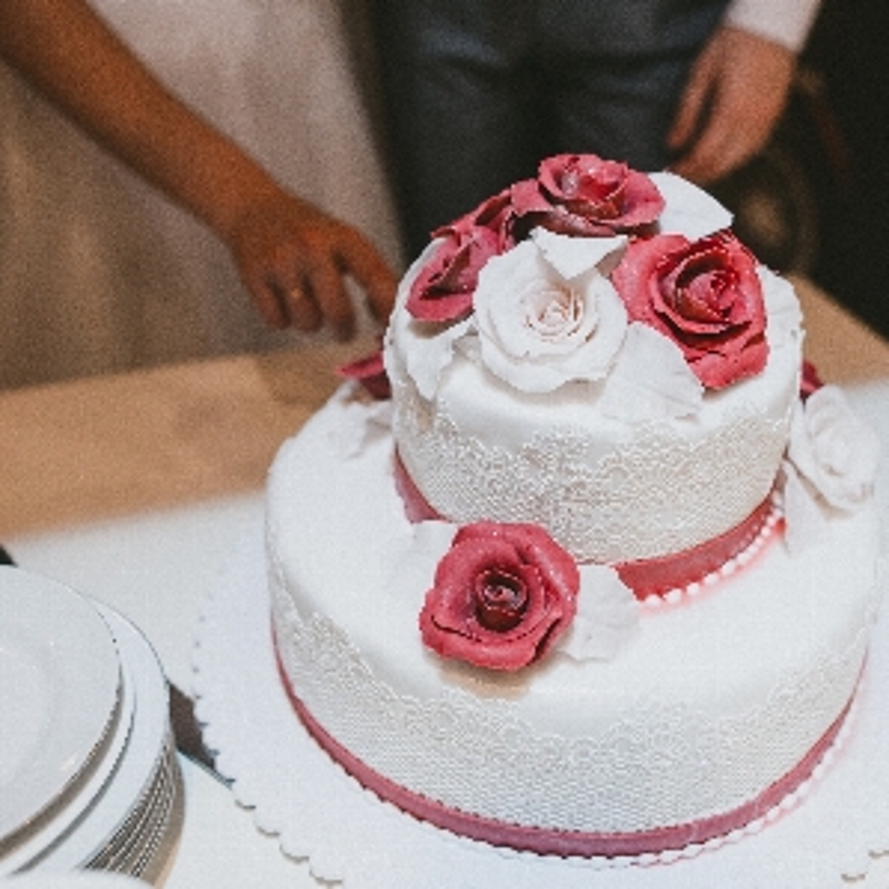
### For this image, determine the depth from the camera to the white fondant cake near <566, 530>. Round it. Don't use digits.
seventy-four centimetres

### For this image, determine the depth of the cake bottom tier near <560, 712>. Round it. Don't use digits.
seventy-two centimetres

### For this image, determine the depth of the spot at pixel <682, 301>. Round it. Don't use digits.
seventy-two centimetres

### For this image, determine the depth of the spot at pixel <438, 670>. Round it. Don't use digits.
seventy-four centimetres

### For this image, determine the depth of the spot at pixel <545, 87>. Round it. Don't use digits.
one hundred nineteen centimetres

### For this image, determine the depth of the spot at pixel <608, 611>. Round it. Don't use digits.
seventy-three centimetres

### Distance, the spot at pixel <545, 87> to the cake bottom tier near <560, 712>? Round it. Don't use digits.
fifty-nine centimetres

